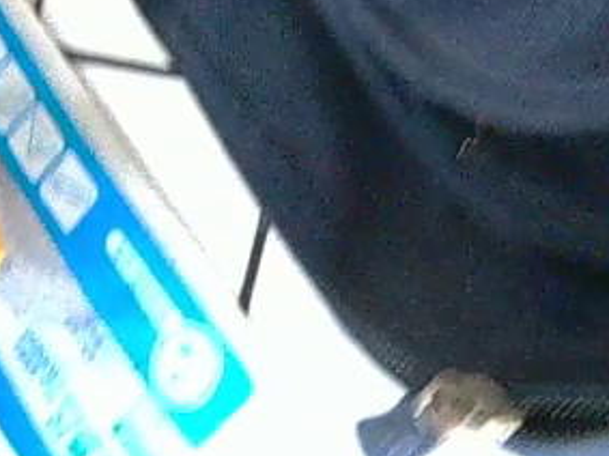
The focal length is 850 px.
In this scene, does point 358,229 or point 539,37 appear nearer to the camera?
point 539,37

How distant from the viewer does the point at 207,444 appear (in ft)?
0.73

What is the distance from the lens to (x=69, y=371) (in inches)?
9.70

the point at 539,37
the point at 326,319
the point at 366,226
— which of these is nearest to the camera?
the point at 539,37

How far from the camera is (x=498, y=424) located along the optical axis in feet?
0.40

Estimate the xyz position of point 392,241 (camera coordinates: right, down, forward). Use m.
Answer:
(0.017, 0.003, 0.161)

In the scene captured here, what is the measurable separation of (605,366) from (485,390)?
1.8 centimetres

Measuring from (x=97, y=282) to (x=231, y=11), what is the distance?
0.313ft

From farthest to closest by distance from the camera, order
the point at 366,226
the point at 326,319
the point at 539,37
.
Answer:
the point at 326,319
the point at 366,226
the point at 539,37

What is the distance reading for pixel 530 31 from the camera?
12.6cm

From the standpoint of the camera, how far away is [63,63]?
262mm

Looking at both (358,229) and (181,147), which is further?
(181,147)

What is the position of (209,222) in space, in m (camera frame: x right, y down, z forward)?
(-0.025, -0.002, 0.232)

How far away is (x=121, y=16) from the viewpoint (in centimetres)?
25.4

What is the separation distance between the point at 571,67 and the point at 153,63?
0.15m

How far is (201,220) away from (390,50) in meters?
0.11

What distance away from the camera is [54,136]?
0.26m

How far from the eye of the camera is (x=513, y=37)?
12.7 cm

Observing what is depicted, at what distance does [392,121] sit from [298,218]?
0.03 meters

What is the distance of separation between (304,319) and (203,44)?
7.2 cm

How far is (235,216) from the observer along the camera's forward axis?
0.23 m

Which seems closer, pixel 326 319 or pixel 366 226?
pixel 366 226

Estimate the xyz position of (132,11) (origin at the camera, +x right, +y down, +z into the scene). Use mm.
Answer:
(-49, -63, 253)
